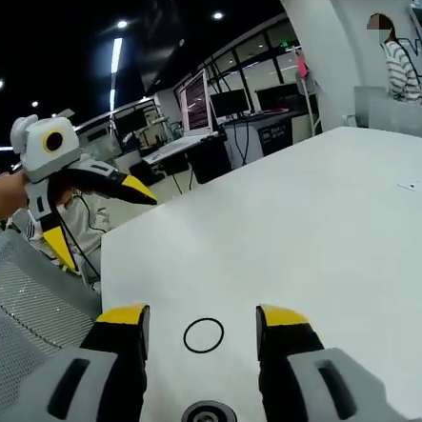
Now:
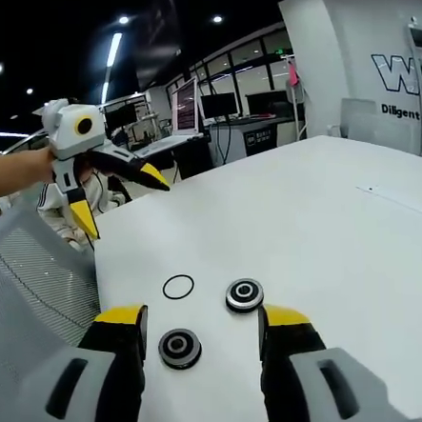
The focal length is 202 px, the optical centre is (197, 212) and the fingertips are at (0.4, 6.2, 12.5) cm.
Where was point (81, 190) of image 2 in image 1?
[55, 214]
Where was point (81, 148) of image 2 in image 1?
[54, 166]
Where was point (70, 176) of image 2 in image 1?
[43, 200]
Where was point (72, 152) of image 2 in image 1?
[45, 173]
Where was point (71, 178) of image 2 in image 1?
[45, 202]
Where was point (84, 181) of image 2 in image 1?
[65, 203]
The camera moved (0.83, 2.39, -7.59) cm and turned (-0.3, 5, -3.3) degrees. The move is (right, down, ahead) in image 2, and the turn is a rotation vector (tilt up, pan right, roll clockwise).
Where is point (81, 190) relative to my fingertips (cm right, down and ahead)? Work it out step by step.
In image 1: (55, 214)
Lens distortion: large, but it mostly cancels out here
With the camera's turn undone = (55, 214) rotated by (0.3, -5, 3.3) degrees = (27, 204)
Disparity in x = 27 − 81 = -54 px
Pixels from centre = 27 − 197 = -170 px
Depth = (focal length × move right − pixels from centre × move ahead) / disparity = (202 × 0.83 − (-170) × (-7.59)) / (-54) = (167.66 − 1290.3) / (-54) = -1122.64 / (-54) = 20.8 cm
Right of the camera ≈ -13.7 cm
Down from the camera ≈ -2.6 cm
Offset = (right, down, depth) − fingertips = (-13.7, -2.6, 20.8) − (0.4, 6.2, 12.5) = (-14.1, -8.8, 8.3) cm
If I closed now, would that point be between the fingertips? no
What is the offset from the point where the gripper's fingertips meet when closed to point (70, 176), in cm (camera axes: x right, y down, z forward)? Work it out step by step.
In image 1: (43, 200)
Lens distortion: too large to triangulate
Estimated depth ≈ 21.2 cm
Right of the camera ≈ -15.9 cm
Down from the camera ≈ -4.4 cm
Offset = (right, down, depth) − fingertips = (-15.9, -4.4, 21.2) − (0.4, 6.2, 12.5) = (-16.3, -10.6, 8.7) cm
If I closed now, would that point be between the fingertips? no
